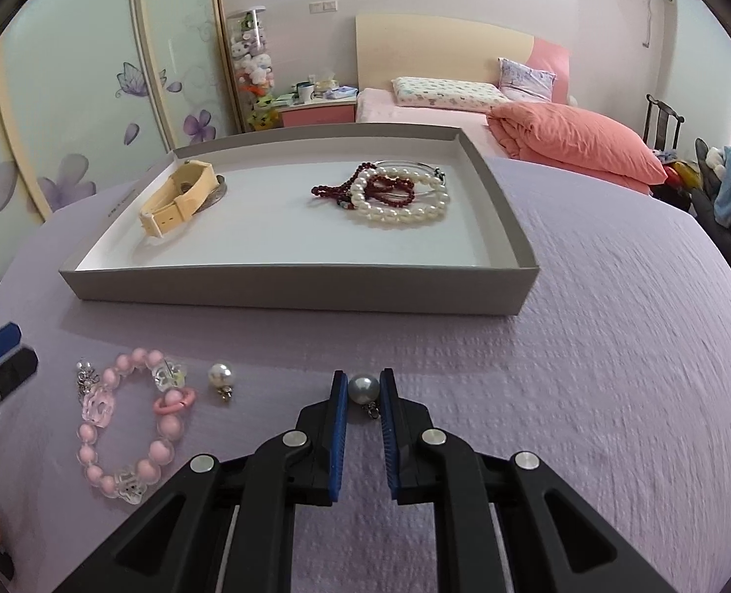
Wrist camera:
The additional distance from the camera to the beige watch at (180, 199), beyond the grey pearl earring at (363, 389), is 7.4 cm.
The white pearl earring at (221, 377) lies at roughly 12.2 cm from the camera.
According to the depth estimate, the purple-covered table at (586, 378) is 12.1 cm from the camera.
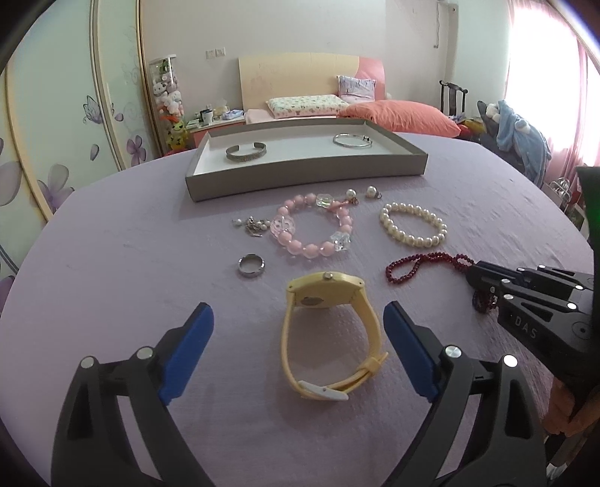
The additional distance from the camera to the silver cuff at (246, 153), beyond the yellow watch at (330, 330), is 21.0 cm.
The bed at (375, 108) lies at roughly 109.7 cm from the camera.
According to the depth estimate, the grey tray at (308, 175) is 26.3 cm from the camera.
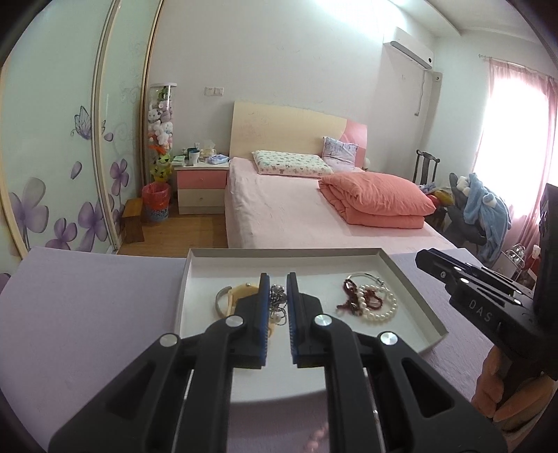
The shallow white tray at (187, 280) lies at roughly 24.9 cm from the camera.
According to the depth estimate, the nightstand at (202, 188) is 172.4 cm from the camera.
